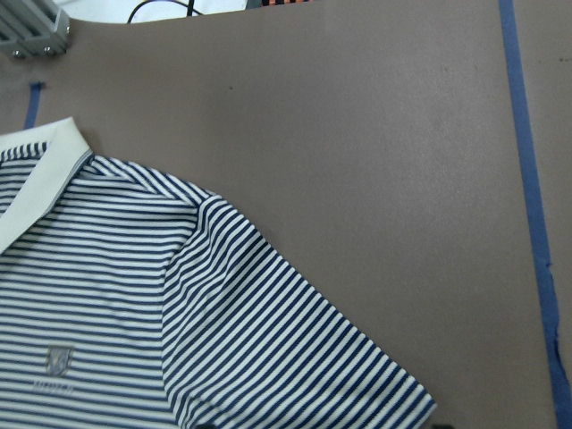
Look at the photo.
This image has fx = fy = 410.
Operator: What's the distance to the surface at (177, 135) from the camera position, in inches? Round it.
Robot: Around 13 inches
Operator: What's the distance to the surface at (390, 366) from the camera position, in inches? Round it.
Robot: Around 10 inches
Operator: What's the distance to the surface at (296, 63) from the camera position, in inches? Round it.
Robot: Around 13 inches
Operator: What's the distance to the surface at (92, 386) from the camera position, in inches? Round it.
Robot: Around 11 inches
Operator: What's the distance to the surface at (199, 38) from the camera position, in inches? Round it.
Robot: Around 14 inches
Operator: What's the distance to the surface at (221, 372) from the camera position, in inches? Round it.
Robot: Around 11 inches
